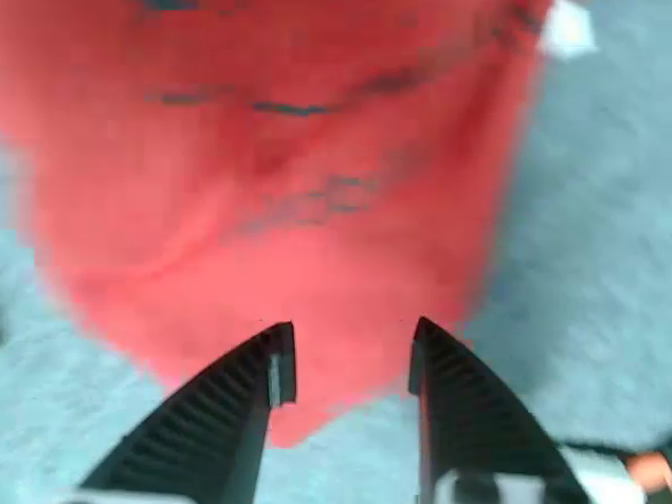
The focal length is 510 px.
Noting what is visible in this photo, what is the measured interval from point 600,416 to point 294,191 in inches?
6.92

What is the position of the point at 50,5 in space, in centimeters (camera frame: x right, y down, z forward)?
(-8.8, -7.6, 15.7)

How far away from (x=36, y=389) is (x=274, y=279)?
11.3cm

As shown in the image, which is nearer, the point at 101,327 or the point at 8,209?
the point at 8,209

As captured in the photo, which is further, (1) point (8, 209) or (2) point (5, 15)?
(1) point (8, 209)

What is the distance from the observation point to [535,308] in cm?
21.3

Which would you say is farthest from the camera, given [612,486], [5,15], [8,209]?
[612,486]

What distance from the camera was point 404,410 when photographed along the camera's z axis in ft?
0.760

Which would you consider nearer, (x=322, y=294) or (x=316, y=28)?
(x=316, y=28)

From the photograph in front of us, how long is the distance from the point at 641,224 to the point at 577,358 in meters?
0.063

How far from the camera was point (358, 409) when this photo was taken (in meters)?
0.230

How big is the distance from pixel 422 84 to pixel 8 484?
0.826 feet

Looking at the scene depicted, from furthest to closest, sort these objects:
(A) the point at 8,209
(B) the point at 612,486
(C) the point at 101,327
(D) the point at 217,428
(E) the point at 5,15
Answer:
(B) the point at 612,486 → (C) the point at 101,327 → (A) the point at 8,209 → (E) the point at 5,15 → (D) the point at 217,428

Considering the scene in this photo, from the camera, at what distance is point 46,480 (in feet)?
0.776

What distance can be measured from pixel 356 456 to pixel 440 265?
103 millimetres

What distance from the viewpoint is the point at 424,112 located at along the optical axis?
177mm

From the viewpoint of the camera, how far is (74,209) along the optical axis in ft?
0.601

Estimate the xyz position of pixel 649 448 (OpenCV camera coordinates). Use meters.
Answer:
(0.150, 0.094, 0.250)

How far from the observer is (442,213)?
0.633ft

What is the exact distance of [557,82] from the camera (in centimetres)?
17.6

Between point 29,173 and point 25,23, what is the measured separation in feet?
0.159

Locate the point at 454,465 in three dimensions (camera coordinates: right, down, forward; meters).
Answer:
(0.019, 0.034, 0.083)

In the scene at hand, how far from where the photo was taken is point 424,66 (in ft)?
0.560
